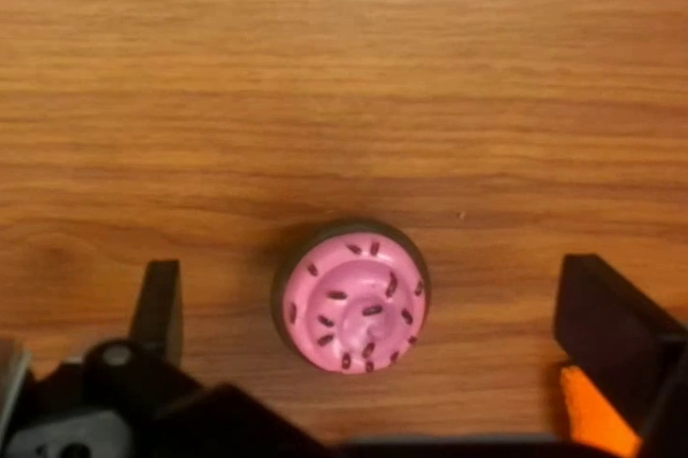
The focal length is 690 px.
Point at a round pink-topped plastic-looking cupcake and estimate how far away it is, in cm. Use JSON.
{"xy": [350, 282], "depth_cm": 21.5}
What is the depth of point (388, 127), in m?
0.237
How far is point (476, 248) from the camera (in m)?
0.249
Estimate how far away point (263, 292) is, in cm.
24.6
